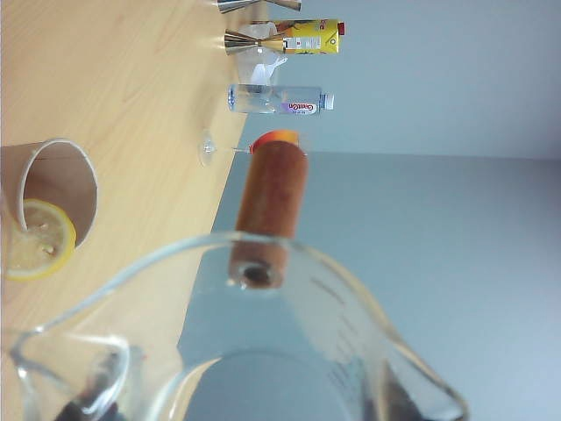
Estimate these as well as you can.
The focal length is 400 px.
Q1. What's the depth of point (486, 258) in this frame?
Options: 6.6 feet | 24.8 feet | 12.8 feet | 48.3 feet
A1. 6.6 feet

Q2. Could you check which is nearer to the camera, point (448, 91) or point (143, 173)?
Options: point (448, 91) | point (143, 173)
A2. point (143, 173)

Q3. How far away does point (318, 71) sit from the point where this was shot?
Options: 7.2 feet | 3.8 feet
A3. 7.2 feet

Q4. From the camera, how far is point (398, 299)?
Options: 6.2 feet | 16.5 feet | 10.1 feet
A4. 6.2 feet

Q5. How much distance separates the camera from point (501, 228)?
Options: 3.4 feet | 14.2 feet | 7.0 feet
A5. 7.0 feet

